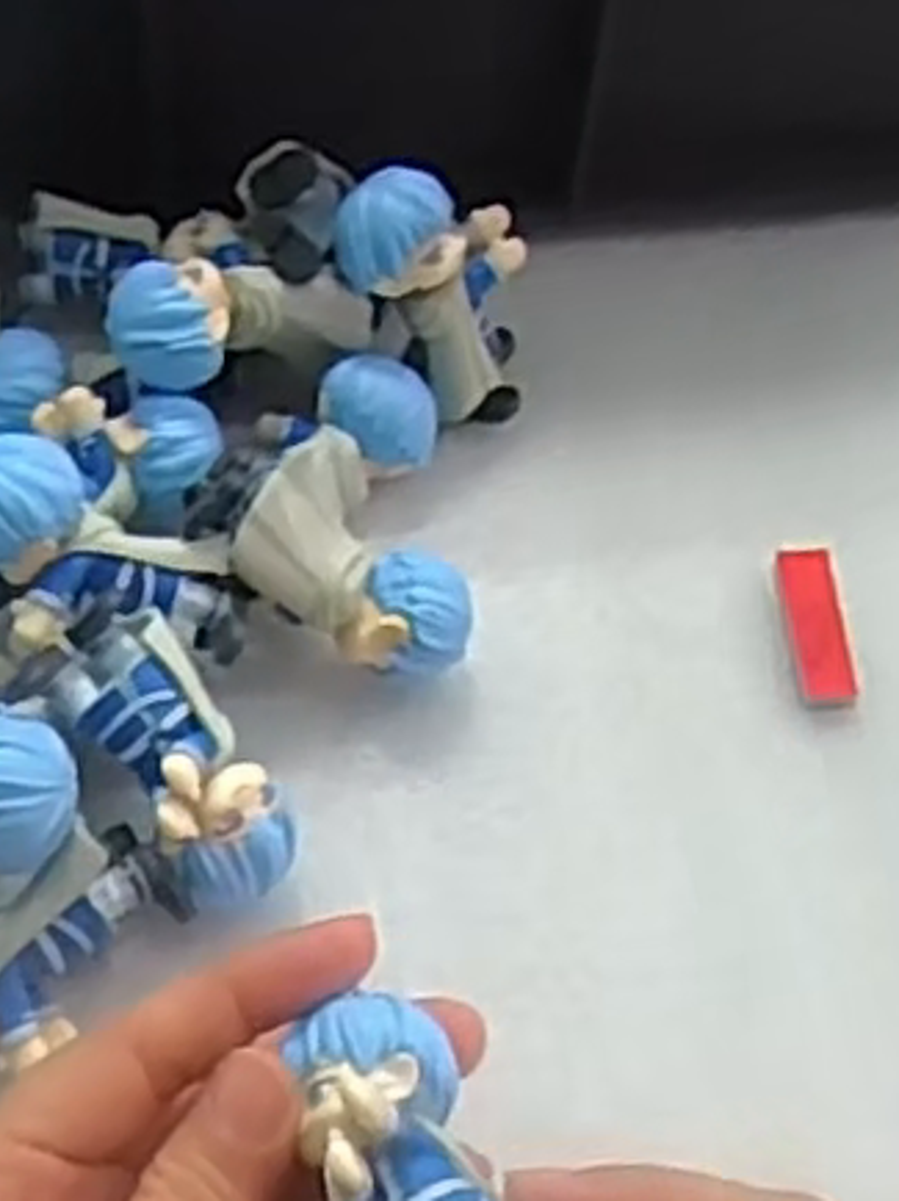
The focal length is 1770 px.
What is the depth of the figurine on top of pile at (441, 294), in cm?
40.3
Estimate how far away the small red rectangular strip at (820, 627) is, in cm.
38.1
